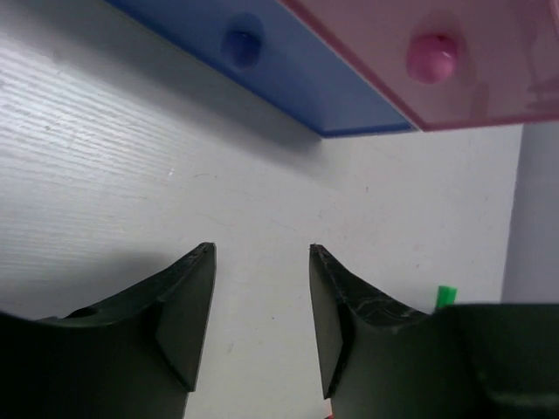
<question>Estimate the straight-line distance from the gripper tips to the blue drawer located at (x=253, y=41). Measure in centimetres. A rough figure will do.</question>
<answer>10 cm.</answer>
